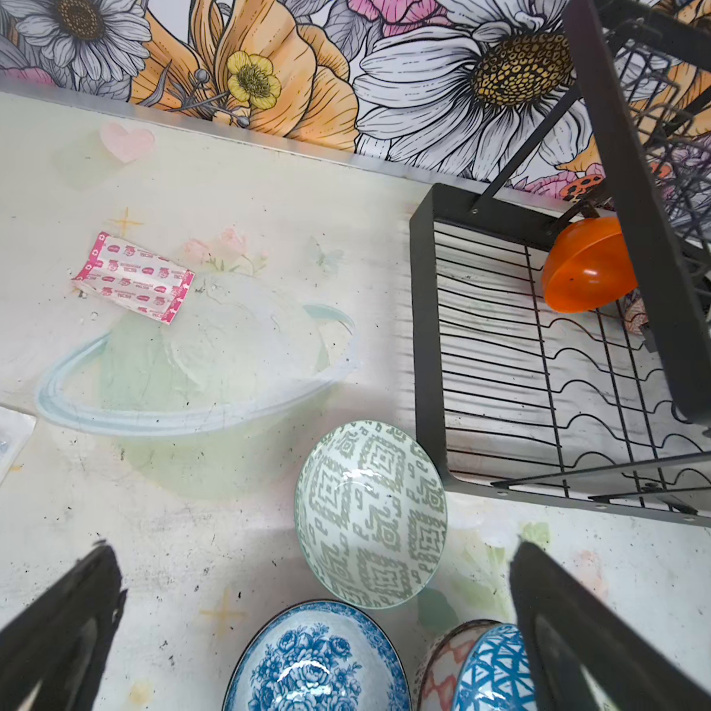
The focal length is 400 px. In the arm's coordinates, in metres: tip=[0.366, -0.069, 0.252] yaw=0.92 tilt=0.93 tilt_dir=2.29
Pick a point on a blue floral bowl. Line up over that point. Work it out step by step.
Blue floral bowl: at (317, 660)
Where the gripper would land: (233, 553)
Offset right in the image ≈ 0.065 m
Offset up in the image ≈ -0.066 m
Image right, in the arm's axes = (cos(yaw), sin(yaw)) = (cos(0.92), sin(0.92)) = (0.606, 0.796)
Image up, in the arm's axes = (-sin(yaw), cos(yaw)) = (-0.796, 0.606)
Move = offset right × image right + offset up × image up = 0.065 × (0.606, 0.796) + (-0.066) × (-0.796, 0.606) = (0.092, 0.012) m
New position = tip + move = (0.366, -0.069) + (0.092, 0.012) = (0.458, -0.057) m
Distance to move = √(0.092² + 0.012²) = 0.093 m
Lined up to begin with (within 0.02 m)? 0.093 ≥ 0.02, so no
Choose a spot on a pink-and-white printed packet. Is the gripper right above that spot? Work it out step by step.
Pink-and-white printed packet: at (124, 272)
Where the gripper would land: (233, 553)
Offset right in the image ≈ -0.113 m
Offset up in the image ≈ 0.213 m
Image right, in the arm's axes = (cos(yaw), sin(yaw)) = (cos(0.92), sin(0.92)) = (0.606, 0.796)
Image up, in the arm's axes = (-sin(yaw), cos(yaw)) = (-0.796, 0.606)
Move = offset right × image right + offset up × image up = -0.113 × (0.606, 0.796) + 0.213 × (-0.796, 0.606) = (-0.238, 0.039) m
New position = tip + move = (0.366, -0.069) + (-0.238, 0.039) = (0.128, -0.030) m
Distance to move = √((-0.238)² + 0.039²) = 0.241 m
Lined up (within 0.02 m)? 0.241 ≥ 0.02, so no
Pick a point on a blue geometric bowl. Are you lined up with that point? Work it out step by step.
Blue geometric bowl: at (495, 685)
Where the gripper would land: (233, 553)
Offset right in the image ≈ 0.154 m
Offset up in the image ≈ -0.067 m
Image right, in the arm's axes = (cos(yaw), sin(yaw)) = (cos(0.92), sin(0.92)) = (0.606, 0.796)
Image up, in the arm's axes = (-sin(yaw), cos(yaw)) = (-0.796, 0.606)
Move = offset right × image right + offset up × image up = 0.154 × (0.606, 0.796) + (-0.067) × (-0.796, 0.606) = (0.147, 0.082) m
New position = tip + move = (0.366, -0.069) + (0.147, 0.082) = (0.513, 0.013) m
Distance to move = √(0.147² + 0.082²) = 0.168 m
Lined up (within 0.02 m)? 0.168 ≥ 0.02, so no
